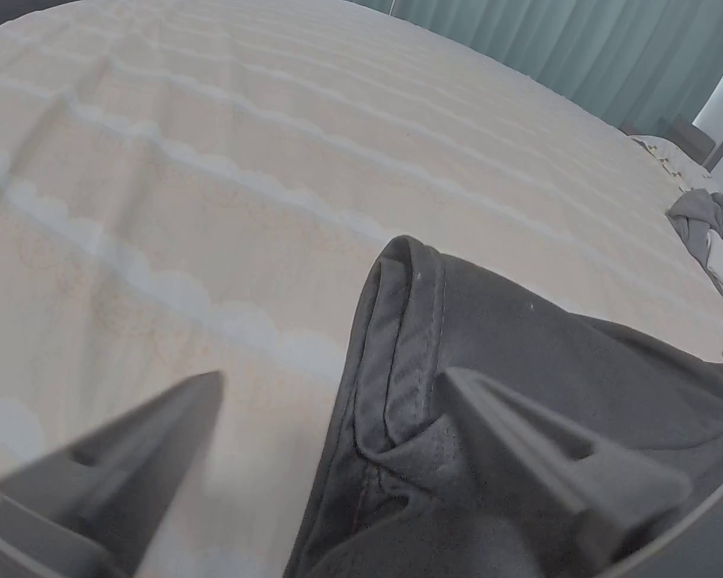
depth check: the spot at [158, 245] beyond the spot at [371, 199]? Yes or no? no
What depth would a depth sensor at the camera report for the spot at [218, 284]? A rough figure will do. 12 cm
Distance from camera to the spot at [312, 71] minus distance to the spot at [427, 186]: what is it? A rough figure will do. 6 cm
Report the point-to-point distance between the spot at [427, 186] and the spot at [371, 199]. A rough figure will do. 5 cm
